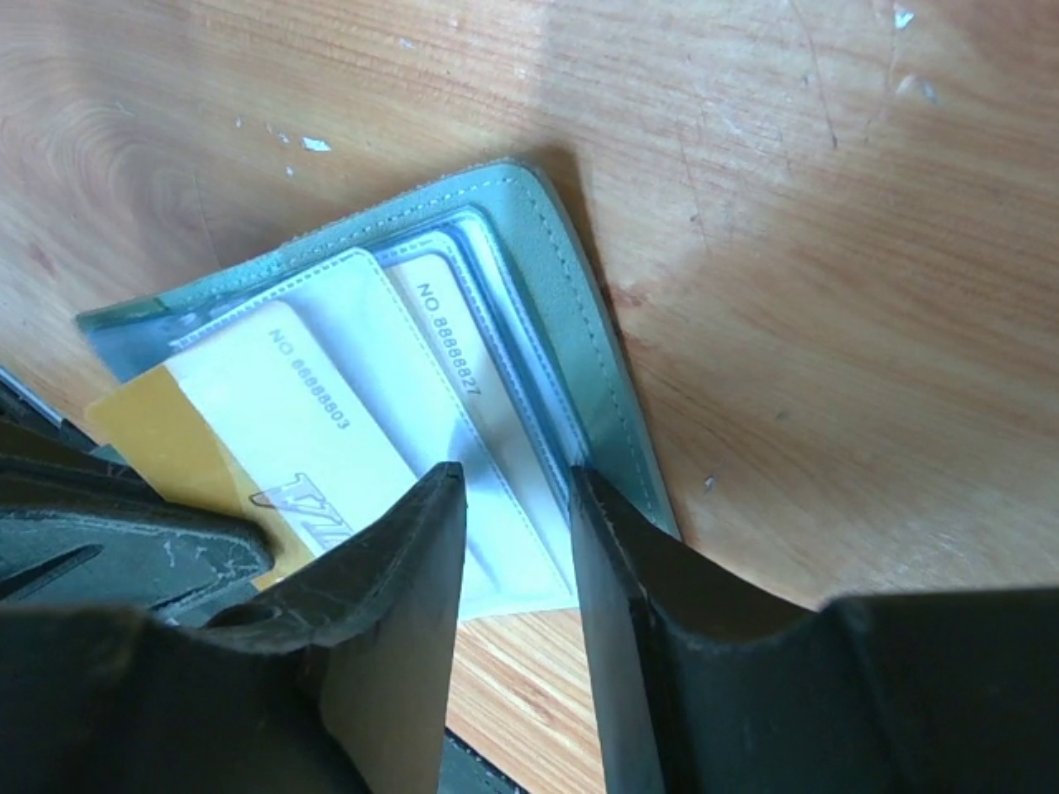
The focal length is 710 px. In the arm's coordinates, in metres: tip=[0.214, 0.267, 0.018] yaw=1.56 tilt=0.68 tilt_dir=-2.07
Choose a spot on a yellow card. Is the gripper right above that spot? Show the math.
Yellow card: pixel (149, 434)
Spot straight below the gripper: (526, 476)
Offset right in the picture: about -0.071 m
Offset up in the picture: about 0.006 m
Picture right, in the arm's axes = (cos(yaw), sin(yaw)) = (cos(1.56), sin(1.56)) = (0.011, 1.000)
Picture up, in the arm's axes = (-sin(yaw), cos(yaw)) = (-1.000, 0.011)
Move = offset right * picture right + offset up * picture up = -0.071 * (0.011, 1.000) + 0.006 * (-1.000, 0.011) = (-0.007, -0.071) m
Target = tip + move = (0.214, 0.267) + (-0.007, -0.071) = (0.207, 0.196) m
Distance to move = sqrt((-0.007)^2 + (-0.071)^2) = 0.071 m
Lined up (within 0.02 m)? 0.071 >= 0.02, so no
